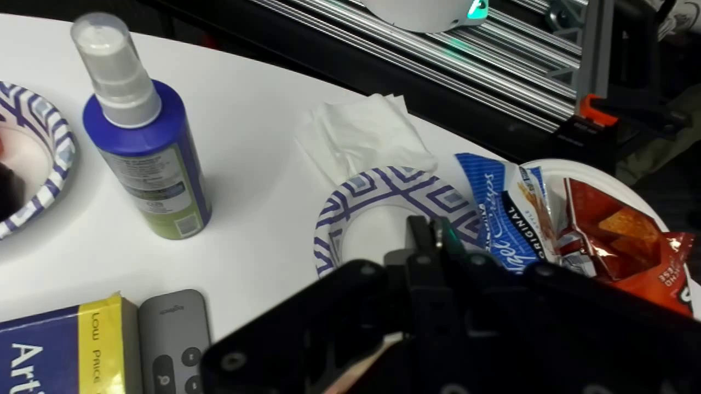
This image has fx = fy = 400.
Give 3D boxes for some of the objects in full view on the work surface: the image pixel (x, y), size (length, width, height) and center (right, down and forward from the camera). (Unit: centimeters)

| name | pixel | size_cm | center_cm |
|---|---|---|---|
| blue spray bottle | [138, 124] | [4.7, 3.8, 18.8] | [-12.1, -2.1, 25.3] |

